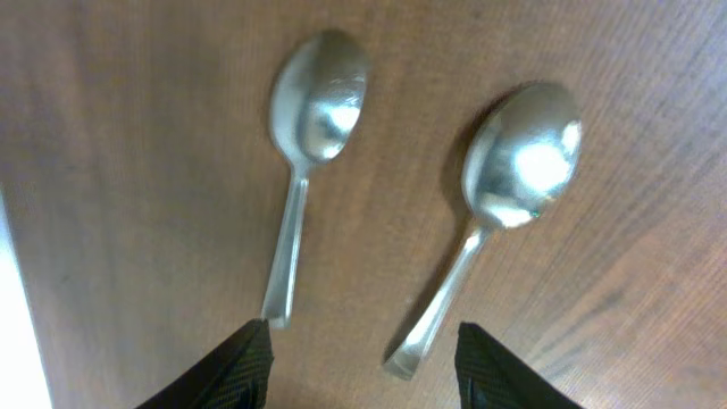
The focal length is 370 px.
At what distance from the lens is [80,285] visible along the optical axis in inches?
12.11

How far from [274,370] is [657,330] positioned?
0.238m

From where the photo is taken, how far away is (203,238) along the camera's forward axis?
0.243 m

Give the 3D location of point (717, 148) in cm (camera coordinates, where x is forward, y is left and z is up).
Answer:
(14.4, -14.1, 2.2)

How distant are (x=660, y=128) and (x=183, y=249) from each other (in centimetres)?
27.2

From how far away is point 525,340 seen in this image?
0.201 m

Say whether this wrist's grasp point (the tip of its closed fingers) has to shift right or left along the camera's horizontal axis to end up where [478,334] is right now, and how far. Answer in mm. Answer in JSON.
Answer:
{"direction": "right", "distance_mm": 26}

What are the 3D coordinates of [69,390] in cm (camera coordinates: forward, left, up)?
(38.4, 30.5, -19.7)

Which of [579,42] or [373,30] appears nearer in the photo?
[579,42]

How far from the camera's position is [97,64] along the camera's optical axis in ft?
0.711

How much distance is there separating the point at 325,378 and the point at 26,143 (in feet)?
0.891

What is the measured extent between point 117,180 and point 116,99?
0.056 meters

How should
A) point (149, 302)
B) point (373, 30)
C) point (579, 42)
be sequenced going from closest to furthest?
1. point (579, 42)
2. point (373, 30)
3. point (149, 302)

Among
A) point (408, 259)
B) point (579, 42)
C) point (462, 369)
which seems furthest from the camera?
point (408, 259)

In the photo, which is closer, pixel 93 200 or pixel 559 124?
pixel 559 124

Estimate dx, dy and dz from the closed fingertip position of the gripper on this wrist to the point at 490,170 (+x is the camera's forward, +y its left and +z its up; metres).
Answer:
(0.067, -0.057, 0.049)

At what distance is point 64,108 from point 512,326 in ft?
1.008

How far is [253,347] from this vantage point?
0.082 meters

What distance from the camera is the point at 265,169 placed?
209 mm

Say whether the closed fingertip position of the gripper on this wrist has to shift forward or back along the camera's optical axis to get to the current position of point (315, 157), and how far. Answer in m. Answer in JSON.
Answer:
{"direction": "forward", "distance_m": 0.086}

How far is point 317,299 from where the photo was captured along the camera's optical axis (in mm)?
234

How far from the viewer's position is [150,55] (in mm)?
203

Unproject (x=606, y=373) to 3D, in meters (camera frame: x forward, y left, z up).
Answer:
(0.194, -0.131, -0.090)

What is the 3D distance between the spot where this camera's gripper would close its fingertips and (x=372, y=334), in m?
0.145

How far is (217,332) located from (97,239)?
116 mm

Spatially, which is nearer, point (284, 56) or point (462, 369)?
point (462, 369)

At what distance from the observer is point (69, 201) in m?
0.271
